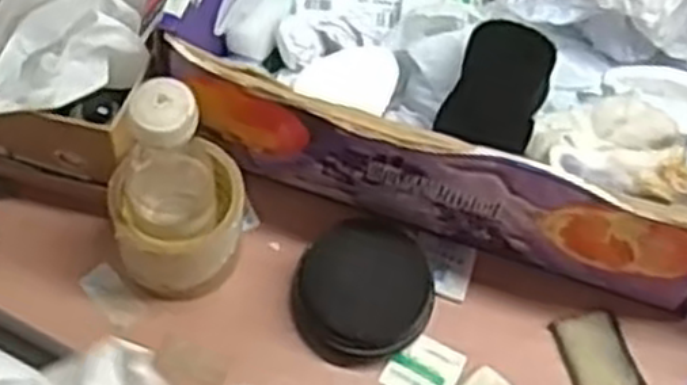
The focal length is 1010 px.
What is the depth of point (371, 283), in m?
0.681
